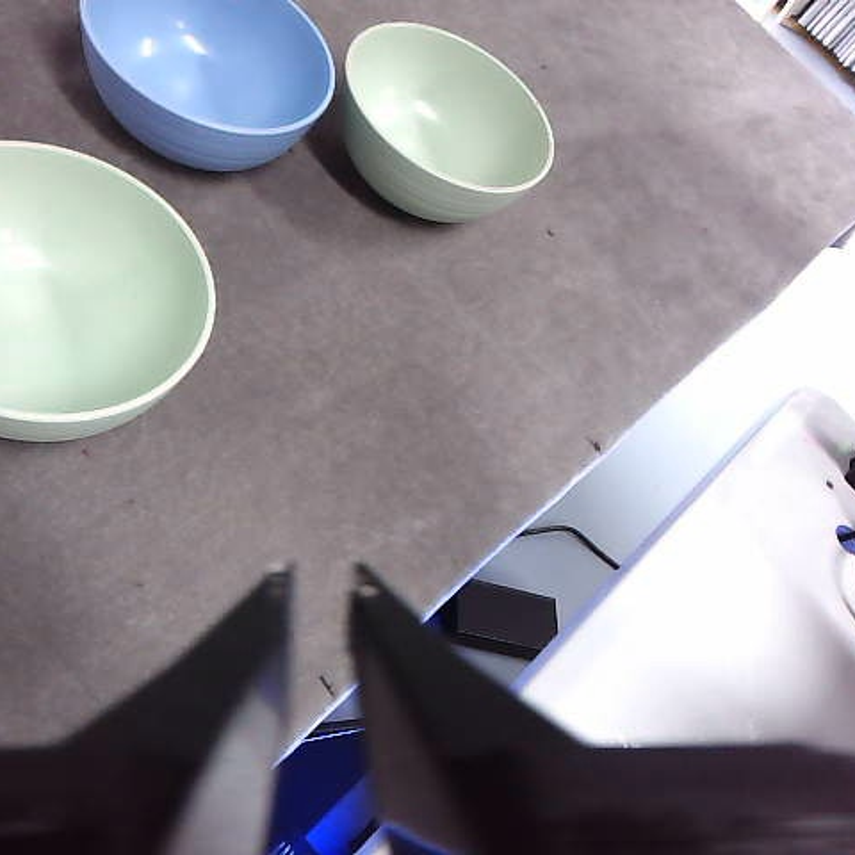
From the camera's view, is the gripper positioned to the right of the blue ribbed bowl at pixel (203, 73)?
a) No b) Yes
b
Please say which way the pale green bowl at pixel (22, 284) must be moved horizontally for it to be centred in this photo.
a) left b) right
b
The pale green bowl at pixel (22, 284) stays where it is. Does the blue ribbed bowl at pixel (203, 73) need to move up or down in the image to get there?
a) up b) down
b
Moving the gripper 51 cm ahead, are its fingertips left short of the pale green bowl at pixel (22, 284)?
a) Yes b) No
b
